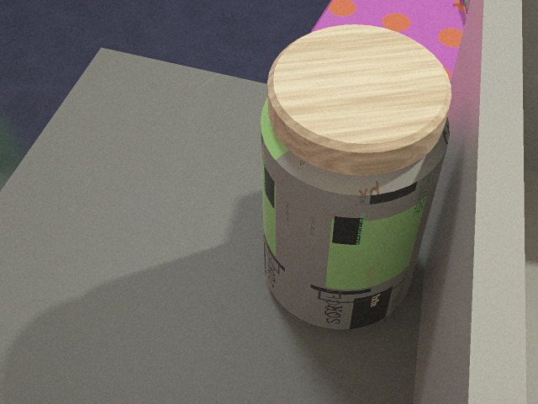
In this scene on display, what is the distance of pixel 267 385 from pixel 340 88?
5.19 inches

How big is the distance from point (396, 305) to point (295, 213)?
3.25 inches

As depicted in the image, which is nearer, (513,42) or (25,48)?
(513,42)

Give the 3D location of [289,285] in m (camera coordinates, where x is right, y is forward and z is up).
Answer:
(0.008, 0.304, -0.034)

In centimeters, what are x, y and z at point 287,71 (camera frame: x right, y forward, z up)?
(0.6, 25.0, 4.4)

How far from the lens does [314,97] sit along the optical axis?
243 millimetres

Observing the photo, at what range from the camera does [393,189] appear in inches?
9.59

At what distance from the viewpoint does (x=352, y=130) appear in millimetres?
233

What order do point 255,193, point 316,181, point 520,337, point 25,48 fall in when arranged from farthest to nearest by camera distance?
point 25,48 > point 255,193 > point 316,181 > point 520,337

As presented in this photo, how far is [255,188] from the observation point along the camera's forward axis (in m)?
0.372

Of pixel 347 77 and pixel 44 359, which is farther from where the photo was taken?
pixel 44 359

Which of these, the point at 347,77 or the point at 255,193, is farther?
the point at 255,193

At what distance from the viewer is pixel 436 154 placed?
0.824 feet

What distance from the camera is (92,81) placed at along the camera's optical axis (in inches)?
16.56

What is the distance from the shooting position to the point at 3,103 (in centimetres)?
158.3

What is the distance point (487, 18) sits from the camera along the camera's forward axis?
264 millimetres

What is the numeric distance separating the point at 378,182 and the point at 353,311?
80 mm

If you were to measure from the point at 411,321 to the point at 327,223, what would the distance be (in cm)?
9.1

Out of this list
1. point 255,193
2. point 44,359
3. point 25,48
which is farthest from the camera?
point 25,48

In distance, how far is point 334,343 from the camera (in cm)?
31.8

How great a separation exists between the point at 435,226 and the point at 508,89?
0.091 m

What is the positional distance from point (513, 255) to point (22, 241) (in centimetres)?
23.8

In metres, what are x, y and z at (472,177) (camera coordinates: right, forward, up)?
(0.063, 0.228, 0.008)
